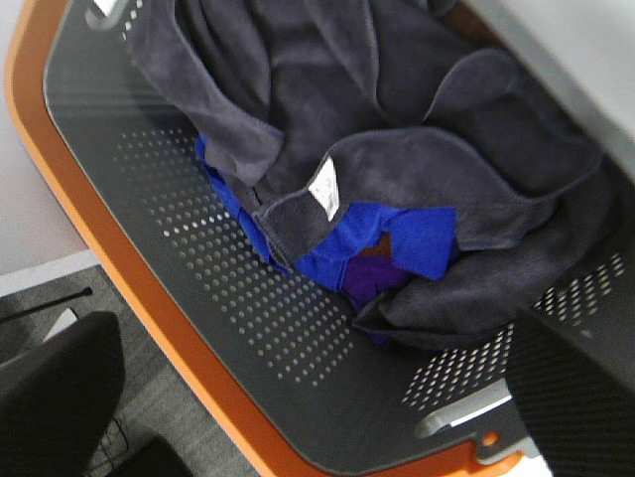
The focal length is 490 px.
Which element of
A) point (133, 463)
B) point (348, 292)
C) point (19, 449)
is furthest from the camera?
point (133, 463)

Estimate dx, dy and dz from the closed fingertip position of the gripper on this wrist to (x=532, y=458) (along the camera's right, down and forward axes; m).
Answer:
(0.097, 0.076, 0.101)

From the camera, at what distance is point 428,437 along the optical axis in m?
0.28

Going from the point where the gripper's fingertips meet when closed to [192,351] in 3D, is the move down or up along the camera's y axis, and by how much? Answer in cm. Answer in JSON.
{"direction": "down", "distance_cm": 5.5}

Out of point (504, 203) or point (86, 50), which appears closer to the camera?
point (504, 203)

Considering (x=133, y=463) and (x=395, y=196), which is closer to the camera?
(x=395, y=196)

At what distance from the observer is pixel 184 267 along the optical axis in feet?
1.18

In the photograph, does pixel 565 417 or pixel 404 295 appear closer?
pixel 565 417

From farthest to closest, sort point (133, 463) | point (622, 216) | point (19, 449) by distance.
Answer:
point (133, 463), point (622, 216), point (19, 449)

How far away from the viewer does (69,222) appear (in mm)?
353

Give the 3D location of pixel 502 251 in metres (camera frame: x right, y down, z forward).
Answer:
(0.118, 0.022, 0.310)

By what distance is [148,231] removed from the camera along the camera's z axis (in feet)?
1.19

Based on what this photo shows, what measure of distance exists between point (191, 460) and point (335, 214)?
4.819 feet

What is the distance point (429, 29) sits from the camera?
0.33 metres

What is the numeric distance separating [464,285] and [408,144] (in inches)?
4.01

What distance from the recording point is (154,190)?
1.278ft

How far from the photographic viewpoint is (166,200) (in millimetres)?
391

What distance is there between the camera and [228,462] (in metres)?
1.46

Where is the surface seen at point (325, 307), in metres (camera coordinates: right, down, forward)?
(0.009, 0.078, 0.423)

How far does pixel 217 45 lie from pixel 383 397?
0.906ft

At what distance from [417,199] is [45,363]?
10.81 inches

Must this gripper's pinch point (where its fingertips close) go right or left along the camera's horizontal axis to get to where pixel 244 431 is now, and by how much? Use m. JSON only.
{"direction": "left", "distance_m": 0.042}

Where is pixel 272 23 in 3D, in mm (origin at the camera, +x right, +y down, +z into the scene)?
(-31, -140, 357)

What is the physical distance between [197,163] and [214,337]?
0.574ft

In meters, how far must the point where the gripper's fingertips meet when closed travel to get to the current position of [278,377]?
0.24

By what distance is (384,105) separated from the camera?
0.34 metres

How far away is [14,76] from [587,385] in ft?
1.21
